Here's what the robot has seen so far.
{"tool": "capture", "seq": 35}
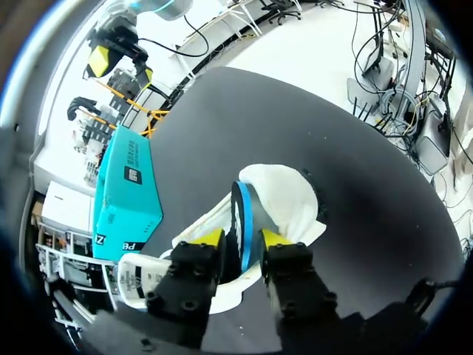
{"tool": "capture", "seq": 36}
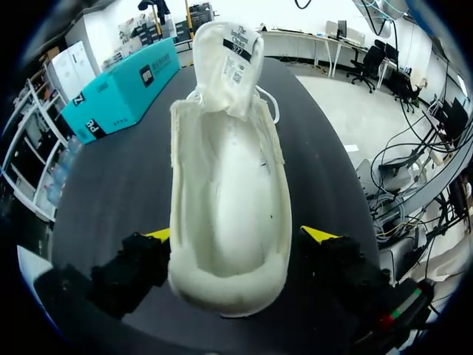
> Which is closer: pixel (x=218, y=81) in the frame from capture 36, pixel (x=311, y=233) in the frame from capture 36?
Pixel (x=311, y=233) in the frame from capture 36.
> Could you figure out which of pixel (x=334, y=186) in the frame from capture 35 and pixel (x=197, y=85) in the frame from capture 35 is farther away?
Pixel (x=197, y=85) in the frame from capture 35.
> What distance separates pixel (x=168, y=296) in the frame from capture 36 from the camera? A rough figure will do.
Approximately 120 mm.
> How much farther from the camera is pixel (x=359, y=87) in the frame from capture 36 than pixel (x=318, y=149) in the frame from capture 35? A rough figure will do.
1686 mm.
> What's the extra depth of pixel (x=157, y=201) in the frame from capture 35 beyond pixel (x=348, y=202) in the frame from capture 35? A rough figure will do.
Approximately 206 mm.
